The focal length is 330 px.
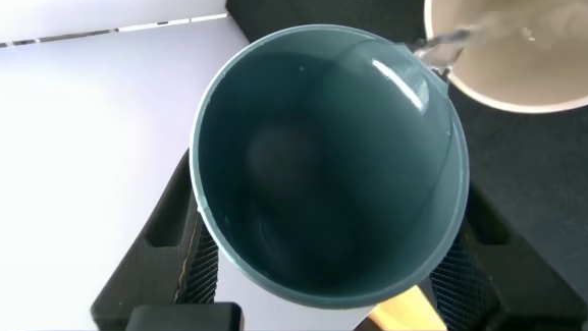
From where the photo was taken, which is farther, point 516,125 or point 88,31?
point 88,31

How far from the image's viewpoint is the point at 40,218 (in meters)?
0.284

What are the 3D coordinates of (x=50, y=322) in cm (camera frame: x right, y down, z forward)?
(-19.4, 12.5, 25.5)

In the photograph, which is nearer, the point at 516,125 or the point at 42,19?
the point at 516,125

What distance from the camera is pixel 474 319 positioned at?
7.8cm

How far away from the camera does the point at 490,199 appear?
0.254 m

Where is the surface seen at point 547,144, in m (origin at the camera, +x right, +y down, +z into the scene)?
(0.162, -0.014, 0.213)

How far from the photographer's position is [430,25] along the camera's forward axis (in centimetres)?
14.4

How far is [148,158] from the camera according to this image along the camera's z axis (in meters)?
0.333

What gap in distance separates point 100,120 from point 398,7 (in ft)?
1.003

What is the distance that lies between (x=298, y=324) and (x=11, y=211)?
0.903ft

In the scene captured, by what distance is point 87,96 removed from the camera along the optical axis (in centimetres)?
34.3

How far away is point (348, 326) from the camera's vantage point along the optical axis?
1.048 ft

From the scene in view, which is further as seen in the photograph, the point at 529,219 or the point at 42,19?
the point at 42,19

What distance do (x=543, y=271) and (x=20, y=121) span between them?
0.407 meters

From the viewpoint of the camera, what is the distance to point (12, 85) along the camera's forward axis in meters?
0.323

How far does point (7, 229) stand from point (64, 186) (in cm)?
5.4
